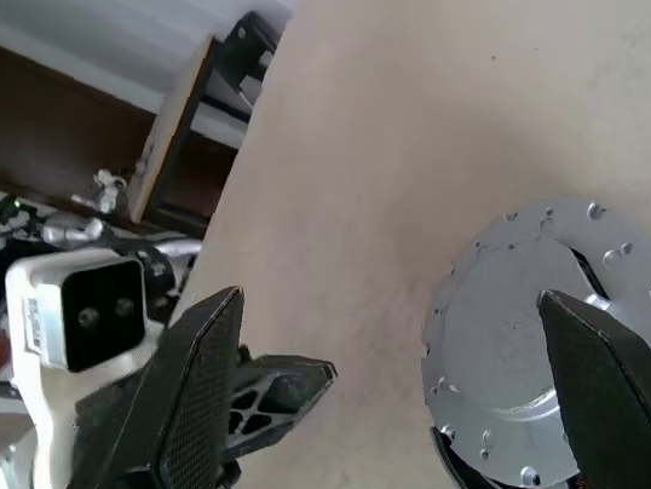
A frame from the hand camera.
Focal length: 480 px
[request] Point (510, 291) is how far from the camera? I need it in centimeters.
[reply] approximately 15.4cm
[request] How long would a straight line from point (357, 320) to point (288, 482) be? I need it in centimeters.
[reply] approximately 10.3cm
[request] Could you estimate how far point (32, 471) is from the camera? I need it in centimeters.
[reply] approximately 18.5cm
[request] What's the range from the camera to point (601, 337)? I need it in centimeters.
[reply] approximately 8.1cm
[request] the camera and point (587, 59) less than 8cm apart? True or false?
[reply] false
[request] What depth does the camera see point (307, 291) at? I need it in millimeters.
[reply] approximately 330mm
